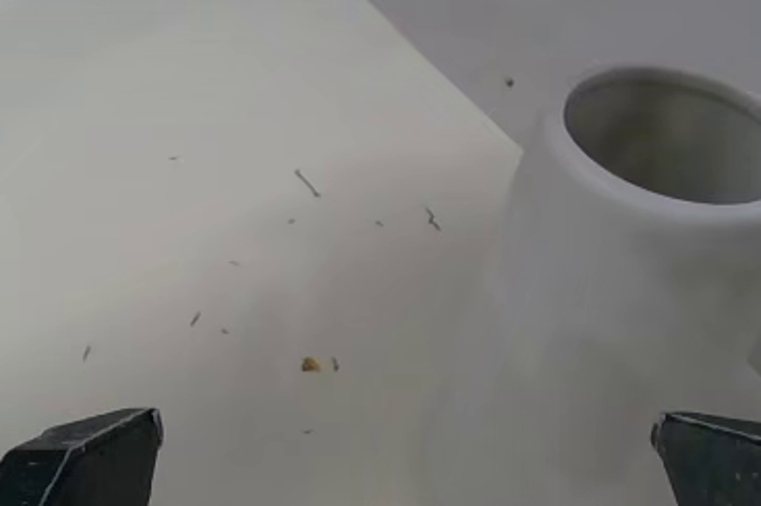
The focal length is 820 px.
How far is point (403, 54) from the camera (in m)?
0.484
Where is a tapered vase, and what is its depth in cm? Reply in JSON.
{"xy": [618, 334], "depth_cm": 18.4}
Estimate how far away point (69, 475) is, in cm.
7.4
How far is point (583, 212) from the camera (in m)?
0.170
